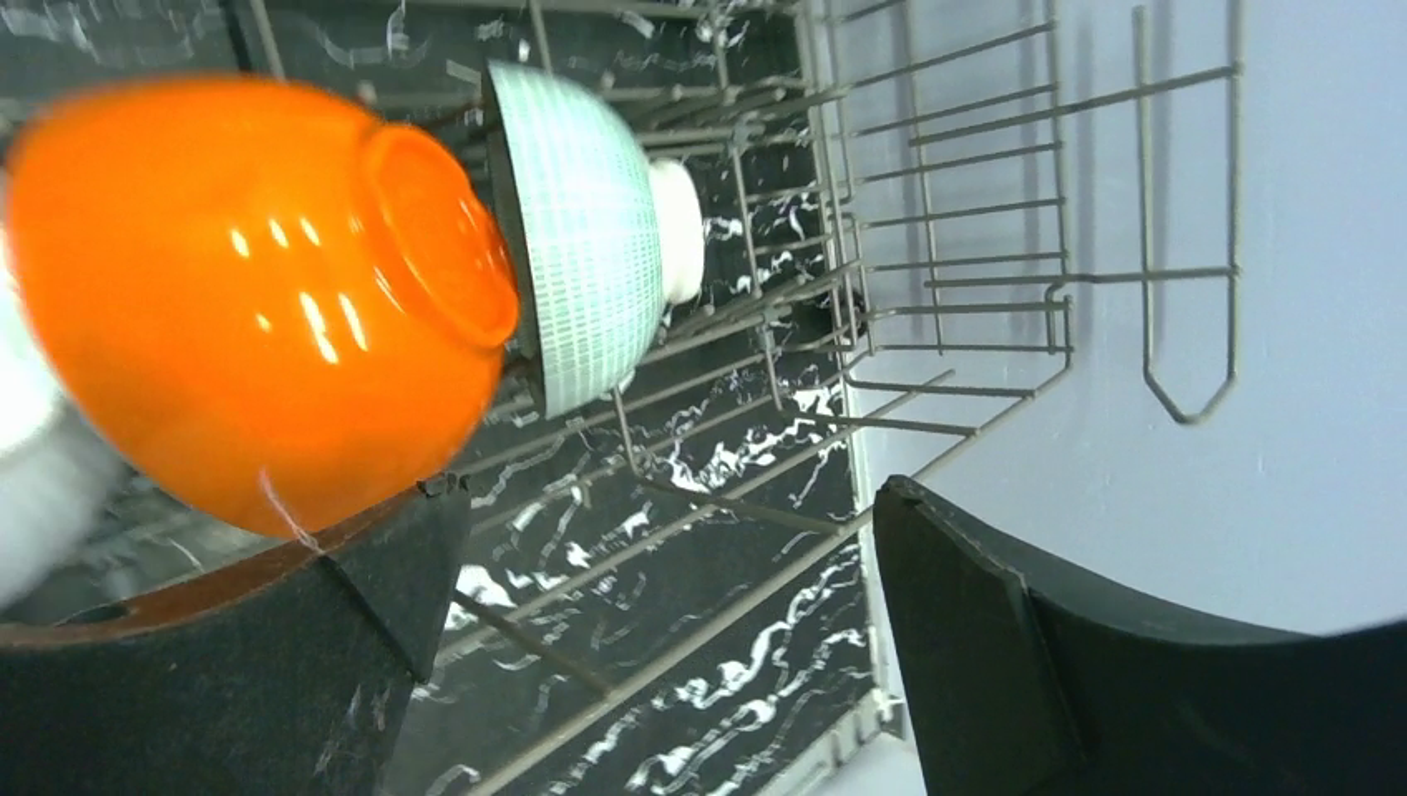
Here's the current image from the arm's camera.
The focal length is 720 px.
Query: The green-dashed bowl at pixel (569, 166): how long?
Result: 9.3 cm.
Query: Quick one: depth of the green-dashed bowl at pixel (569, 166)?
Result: 19.4 cm.
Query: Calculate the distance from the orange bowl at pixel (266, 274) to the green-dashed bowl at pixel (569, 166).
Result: 8.3 cm.
